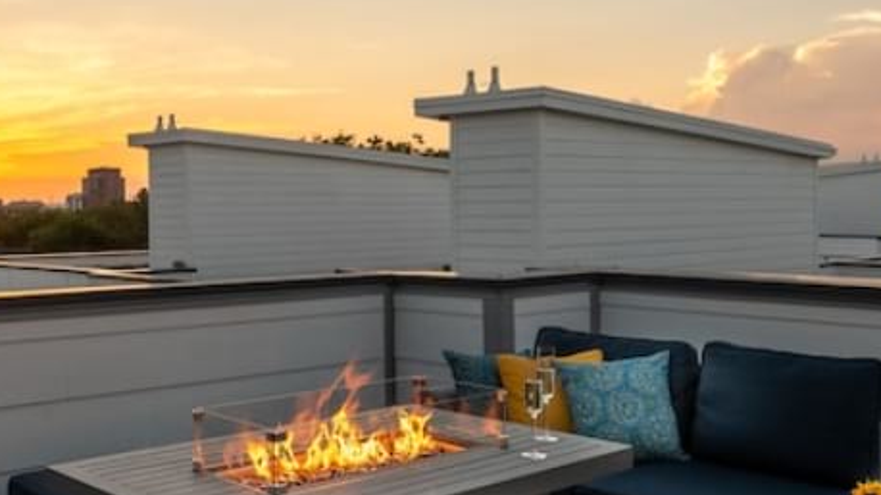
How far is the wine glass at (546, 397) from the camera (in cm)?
377.9
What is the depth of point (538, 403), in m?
3.771
